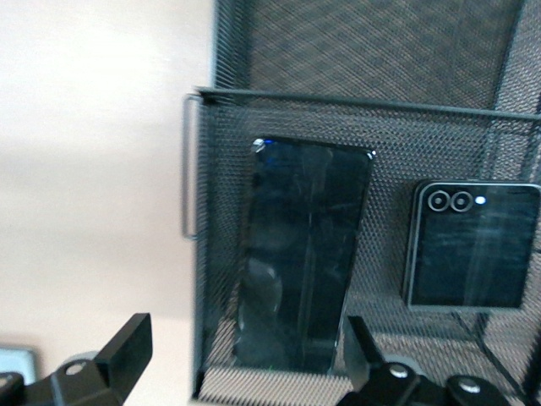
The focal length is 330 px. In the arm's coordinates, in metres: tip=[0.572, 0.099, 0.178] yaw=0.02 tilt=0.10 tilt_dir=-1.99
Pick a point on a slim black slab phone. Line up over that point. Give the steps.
Slim black slab phone: at (300, 288)
Going straight down, the gripper lands at: (258, 279)
Error right in the picture ≈ 0.027 m
Error up in the picture ≈ -0.006 m
Picture right, in the arm's axes = (cos(yaw), sin(yaw)) = (cos(0.02), sin(0.02)) = (1.000, 0.020)
Picture up, in the arm's axes = (-sin(yaw), cos(yaw)) = (-0.020, 1.000)
Move = error right * picture right + error up * picture up = 0.027 * (1.000, 0.020) + (-0.006) * (-0.020, 1.000) = (0.027, -0.005) m
New position = tip + move = (0.572, 0.099) + (0.027, -0.005) = (0.599, 0.094) m
Distance to move = sqrt(0.027^2 + (-0.005)^2) = 0.027 m
Lined up to begin with (within 0.02 m)? 0.027 >= 0.02, so no
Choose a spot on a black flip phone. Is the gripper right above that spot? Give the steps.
Black flip phone: at (473, 245)
Going straight down, the gripper lands at: (258, 279)
Error right in the picture ≈ 0.133 m
Error up in the picture ≈ 0.025 m
Picture right, in the arm's axes = (cos(yaw), sin(yaw)) = (cos(0.02), sin(0.02)) = (1.000, 0.020)
Picture up, in the arm's axes = (-sin(yaw), cos(yaw)) = (-0.020, 1.000)
Move = error right * picture right + error up * picture up = 0.133 * (1.000, 0.020) + 0.025 * (-0.020, 1.000) = (0.133, 0.028) m
New position = tip + move = (0.572, 0.099) + (0.133, 0.028) = (0.705, 0.127) m
Distance to move = sqrt(0.133^2 + 0.028^2) = 0.136 m
Lined up (within 0.02 m)? 0.136 >= 0.02, so no
